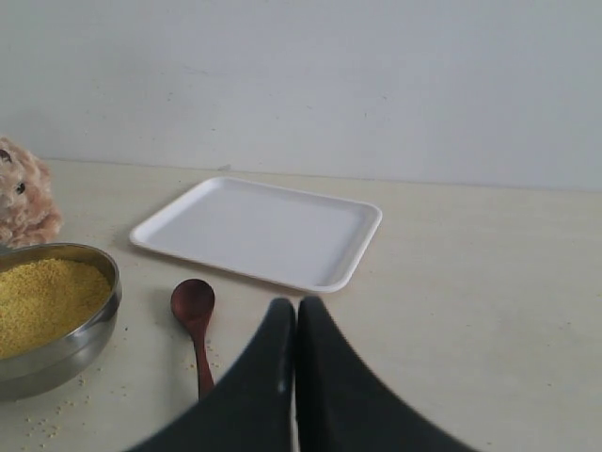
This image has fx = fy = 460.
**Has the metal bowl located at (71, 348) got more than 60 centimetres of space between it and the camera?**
no

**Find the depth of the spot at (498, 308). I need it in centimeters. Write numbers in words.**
forty-three centimetres

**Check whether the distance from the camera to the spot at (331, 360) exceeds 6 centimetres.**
yes

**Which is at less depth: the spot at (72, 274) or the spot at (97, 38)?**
the spot at (72, 274)

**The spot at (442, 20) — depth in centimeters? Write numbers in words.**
fifty-six centimetres

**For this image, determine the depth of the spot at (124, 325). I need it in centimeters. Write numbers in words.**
forty-one centimetres

